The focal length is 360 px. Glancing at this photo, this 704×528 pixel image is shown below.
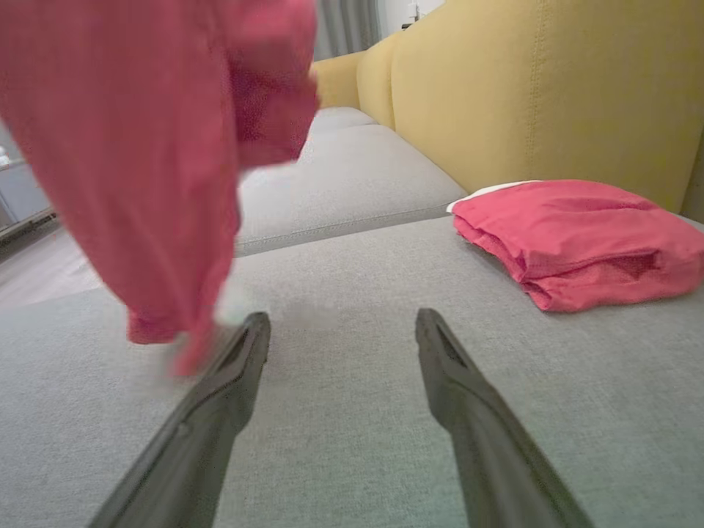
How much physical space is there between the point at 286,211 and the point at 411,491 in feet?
1.82

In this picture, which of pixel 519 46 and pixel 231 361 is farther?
pixel 519 46

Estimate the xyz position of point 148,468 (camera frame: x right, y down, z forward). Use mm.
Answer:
(-35, 35, 57)

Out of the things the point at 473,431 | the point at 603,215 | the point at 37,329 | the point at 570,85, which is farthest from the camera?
the point at 570,85

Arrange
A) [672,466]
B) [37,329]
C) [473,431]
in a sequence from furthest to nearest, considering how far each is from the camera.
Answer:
[37,329] → [672,466] → [473,431]

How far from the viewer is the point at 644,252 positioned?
9.80 inches

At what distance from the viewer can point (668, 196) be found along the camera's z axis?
23.54 inches

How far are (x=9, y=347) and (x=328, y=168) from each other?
2.204 feet

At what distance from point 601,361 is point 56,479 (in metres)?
0.32

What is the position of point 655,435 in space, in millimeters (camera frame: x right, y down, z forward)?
(146, 82, 167)

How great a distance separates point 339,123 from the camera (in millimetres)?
1762

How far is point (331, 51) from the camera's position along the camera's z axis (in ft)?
10.75

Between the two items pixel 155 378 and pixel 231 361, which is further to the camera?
pixel 155 378

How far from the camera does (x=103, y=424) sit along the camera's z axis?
216mm

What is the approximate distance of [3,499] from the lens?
180 mm

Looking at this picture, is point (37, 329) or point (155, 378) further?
point (37, 329)

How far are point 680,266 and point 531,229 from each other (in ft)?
0.32

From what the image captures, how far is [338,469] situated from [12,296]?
201.4cm

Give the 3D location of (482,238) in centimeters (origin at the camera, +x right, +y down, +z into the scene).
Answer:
(11.4, -2.2, 32.3)

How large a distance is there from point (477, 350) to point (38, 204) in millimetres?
3087

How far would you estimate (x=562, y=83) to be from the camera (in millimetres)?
521

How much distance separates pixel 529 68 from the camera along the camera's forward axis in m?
0.53

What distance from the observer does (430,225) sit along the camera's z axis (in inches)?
17.42
